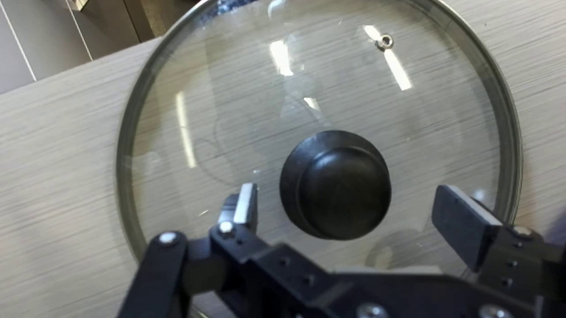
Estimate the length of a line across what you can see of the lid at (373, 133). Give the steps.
Physical span ≈ 25.7 cm
Edges: (122, 122), (520, 140)
Apparent span = √((520 - 122)² + (140 - 122)²) = 398 px
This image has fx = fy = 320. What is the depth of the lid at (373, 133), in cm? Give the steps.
Distance from the camera = focal length × physical span / apparent span = 320 × 25.7 / 398 = 20.7 cm
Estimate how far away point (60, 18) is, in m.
0.550
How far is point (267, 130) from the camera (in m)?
0.217
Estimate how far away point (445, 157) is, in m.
0.225
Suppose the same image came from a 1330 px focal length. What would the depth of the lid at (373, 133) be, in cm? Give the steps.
Distance from the camera = focal length × physical span / apparent span = 1330 × 25.7 / 398 = 85.9 cm
